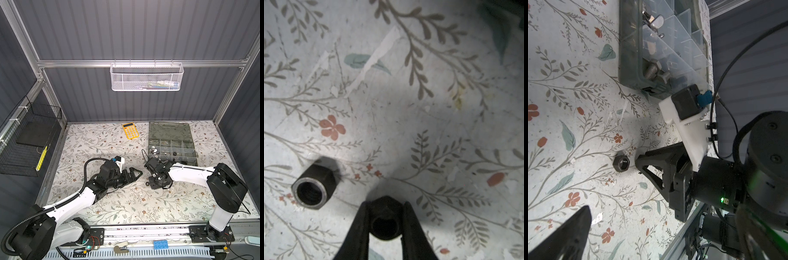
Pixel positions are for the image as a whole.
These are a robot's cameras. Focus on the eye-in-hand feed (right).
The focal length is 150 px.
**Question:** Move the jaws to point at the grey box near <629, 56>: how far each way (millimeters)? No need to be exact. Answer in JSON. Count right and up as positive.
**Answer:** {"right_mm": -43, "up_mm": 82}

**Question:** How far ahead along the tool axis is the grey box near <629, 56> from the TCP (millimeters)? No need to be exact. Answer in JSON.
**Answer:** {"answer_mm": 161}

